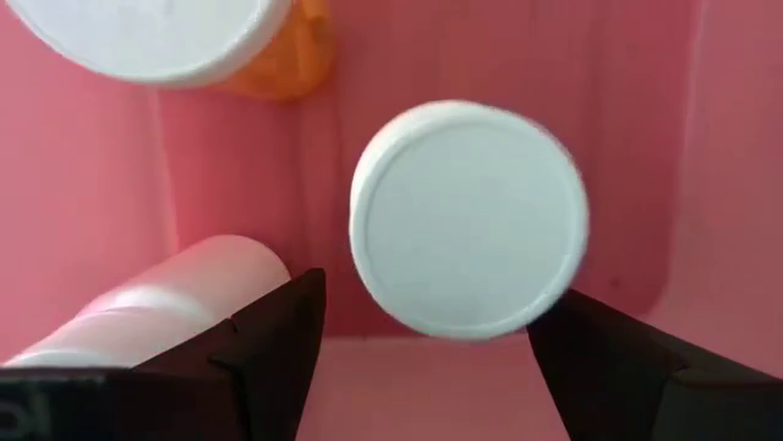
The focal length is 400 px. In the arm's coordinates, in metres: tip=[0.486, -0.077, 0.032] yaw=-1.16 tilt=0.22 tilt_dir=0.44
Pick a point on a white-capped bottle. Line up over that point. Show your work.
White-capped bottle: pixel (467, 218)
Going straight down, the gripper lands at: (424, 269)
Gap right in the image ~ 0.001 m
Gap up in the image ~ 0.026 m
Image right, in the arm's axes = (cos(yaw), sin(yaw)) = (cos(-1.16), sin(-1.16)) = (0.399, -0.917)
Image up, in the arm's axes = (-sin(yaw), cos(yaw)) = (0.917, 0.399)
Move = gap right * image right + gap up * image up = 0.001 * (0.399, -0.917) + 0.026 * (0.917, 0.399) = (0.024, 0.009) m
New position = tip + move = (0.486, -0.077) + (0.024, 0.009) = (0.510, -0.068) m
Distance to move = sqrt(0.024**2 + 0.009**2) = 0.026 m
Lined up before moving (within 0.02 m)? 0.026 >= 0.02, so no
